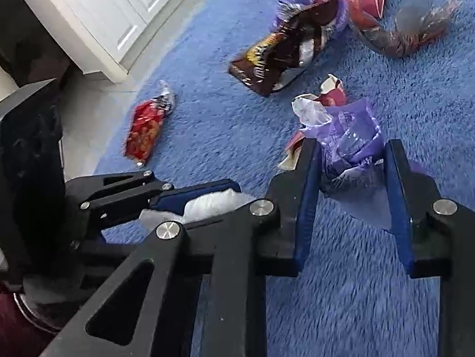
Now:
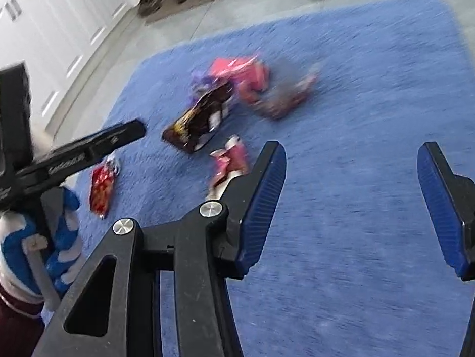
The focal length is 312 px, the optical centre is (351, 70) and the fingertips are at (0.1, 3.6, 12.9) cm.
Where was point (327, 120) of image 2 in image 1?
[472, 68]
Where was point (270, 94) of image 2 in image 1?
[390, 23]
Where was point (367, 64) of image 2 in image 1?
out of view
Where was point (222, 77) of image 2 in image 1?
out of view
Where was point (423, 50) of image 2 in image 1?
out of view
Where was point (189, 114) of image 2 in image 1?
[270, 39]
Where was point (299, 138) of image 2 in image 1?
[432, 87]
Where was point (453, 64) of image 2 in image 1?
out of view
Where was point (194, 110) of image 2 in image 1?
[278, 35]
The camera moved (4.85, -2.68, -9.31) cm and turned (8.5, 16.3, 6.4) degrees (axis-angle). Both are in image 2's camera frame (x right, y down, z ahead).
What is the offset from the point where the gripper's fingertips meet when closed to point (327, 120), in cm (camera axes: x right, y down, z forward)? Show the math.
In image 1: (472, 68)
Lens distortion: too large to triangulate
Estimated depth ≈ 30.5 cm
Right of the camera = (x - centre x) * depth / focal length = (327 - 351) * 30.5 / 312 = -2.3 cm
Down from the camera = (y - centre y) * depth / focal length = (120 - 70) * 30.5 / 312 = 4.9 cm
Offset = (right, down, depth) - fingertips = (-2.3, 4.9, 30.5) - (0.1, 3.6, 12.9) = (-2.4, 1.3, 17.6) cm
Between the fingers? no
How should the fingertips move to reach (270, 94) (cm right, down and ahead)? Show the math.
In image 1: (390, 23)
Lens distortion: too large to triangulate
Estimated depth ≈ 35.3 cm
Right of the camera ≈ -9.5 cm
Down from the camera ≈ 2.9 cm
Offset = (right, down, depth) - fingertips = (-9.5, 2.9, 35.3) - (0.1, 3.6, 12.9) = (-9.6, -0.7, 22.4) cm
Between the fingers? no
